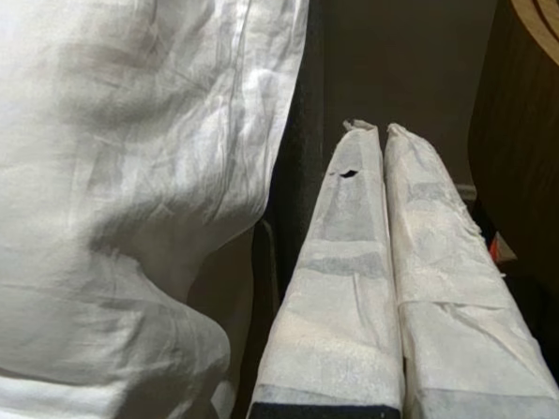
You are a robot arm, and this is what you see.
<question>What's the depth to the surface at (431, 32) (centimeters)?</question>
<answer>75.3 centimeters</answer>
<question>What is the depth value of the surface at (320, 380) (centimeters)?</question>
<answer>7.7 centimeters</answer>
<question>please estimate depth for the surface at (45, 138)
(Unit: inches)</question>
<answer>9.4 inches</answer>
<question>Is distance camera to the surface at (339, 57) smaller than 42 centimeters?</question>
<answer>nope</answer>
